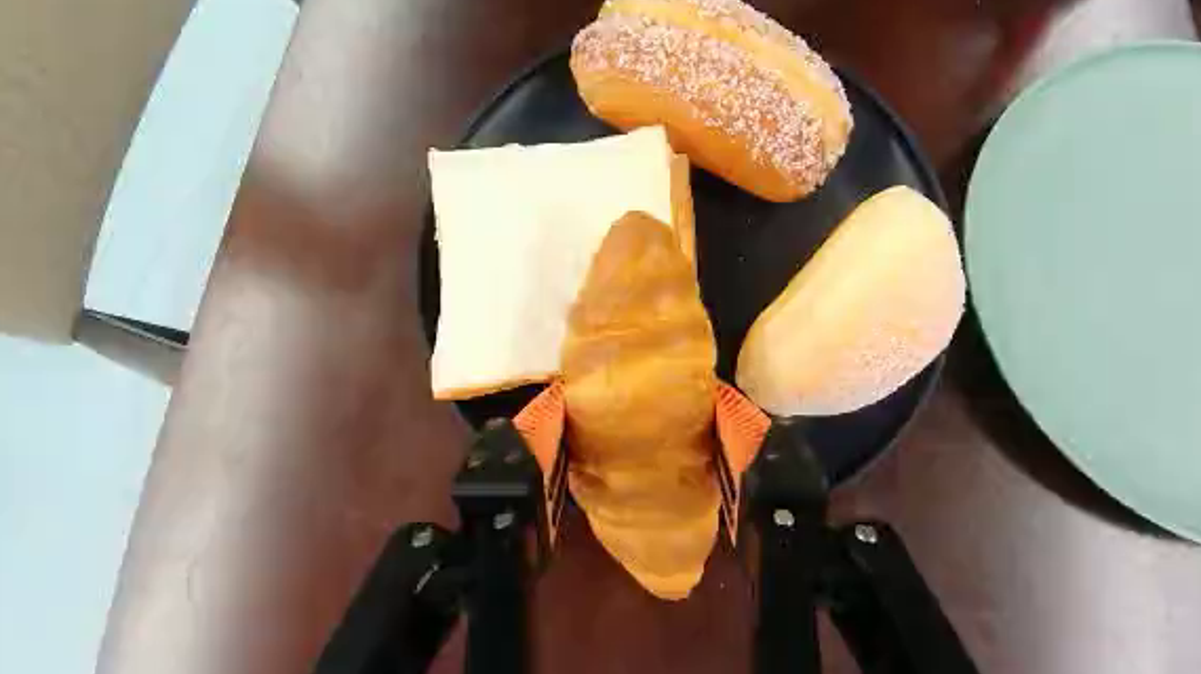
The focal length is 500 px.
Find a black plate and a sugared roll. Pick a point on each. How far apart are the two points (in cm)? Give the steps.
Black plate: at (757, 241), depth ≈ 25.7 cm
Sugared roll: at (687, 60), depth ≈ 21.3 cm
Offset in the image plane ≈ 8.0 cm
Depth offset = 25.7 − 21.3 = 4.4 cm
Distance = √(offset in the image plane² + depth offset²) = √(8.0² + 4.4²) = 9.1 cm
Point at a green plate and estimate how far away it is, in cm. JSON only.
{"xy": [1132, 199], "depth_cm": 25.1}
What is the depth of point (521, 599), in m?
0.111
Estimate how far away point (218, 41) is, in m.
1.208
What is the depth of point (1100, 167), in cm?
25.5
